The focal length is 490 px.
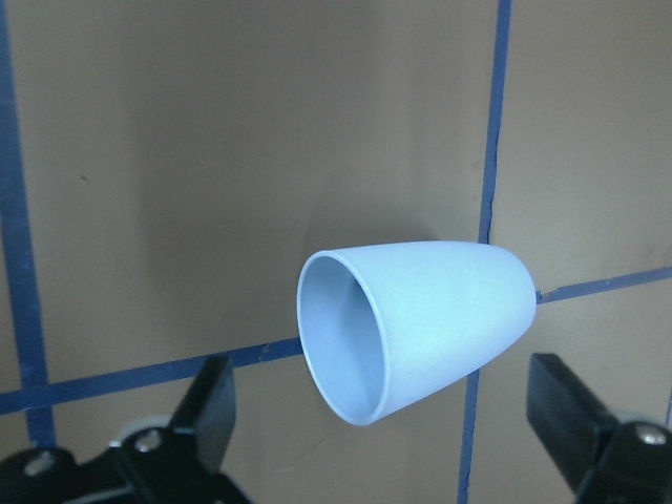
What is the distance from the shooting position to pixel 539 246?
324 mm

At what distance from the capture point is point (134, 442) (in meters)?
0.10

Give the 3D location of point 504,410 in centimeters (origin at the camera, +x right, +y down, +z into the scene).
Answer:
(11.2, 11.1, 34.3)

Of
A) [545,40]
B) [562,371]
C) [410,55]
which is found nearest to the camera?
[562,371]

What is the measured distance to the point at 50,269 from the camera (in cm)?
20.1

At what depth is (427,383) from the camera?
20.2cm

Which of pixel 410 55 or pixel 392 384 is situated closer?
pixel 392 384

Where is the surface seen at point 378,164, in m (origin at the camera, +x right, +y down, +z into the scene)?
(0.018, -0.045, 0.258)

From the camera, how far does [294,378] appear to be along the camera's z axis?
0.862 feet

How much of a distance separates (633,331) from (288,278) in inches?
11.84

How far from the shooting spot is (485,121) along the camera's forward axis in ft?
0.93

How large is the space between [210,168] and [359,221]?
82 mm

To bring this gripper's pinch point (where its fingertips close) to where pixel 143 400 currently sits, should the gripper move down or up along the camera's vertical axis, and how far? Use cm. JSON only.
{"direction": "down", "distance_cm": 3.1}

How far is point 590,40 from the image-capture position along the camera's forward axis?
30.6 centimetres

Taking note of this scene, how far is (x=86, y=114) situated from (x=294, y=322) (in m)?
0.13

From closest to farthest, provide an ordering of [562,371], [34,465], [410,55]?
1. [34,465]
2. [562,371]
3. [410,55]

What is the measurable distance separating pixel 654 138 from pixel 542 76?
0.12 m

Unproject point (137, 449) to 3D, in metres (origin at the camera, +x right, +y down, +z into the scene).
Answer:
(-0.041, 0.039, 0.096)

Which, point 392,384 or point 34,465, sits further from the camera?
point 392,384

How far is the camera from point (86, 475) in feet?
0.32

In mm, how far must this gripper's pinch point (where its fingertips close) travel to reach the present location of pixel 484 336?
79

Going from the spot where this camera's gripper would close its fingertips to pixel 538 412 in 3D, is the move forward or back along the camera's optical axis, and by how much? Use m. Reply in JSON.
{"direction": "back", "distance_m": 0.022}

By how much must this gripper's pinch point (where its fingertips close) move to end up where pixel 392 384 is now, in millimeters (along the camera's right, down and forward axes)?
(7, 13, 28)

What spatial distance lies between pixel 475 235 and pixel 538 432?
173 millimetres

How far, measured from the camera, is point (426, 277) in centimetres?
20.7

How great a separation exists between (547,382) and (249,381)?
16.2cm
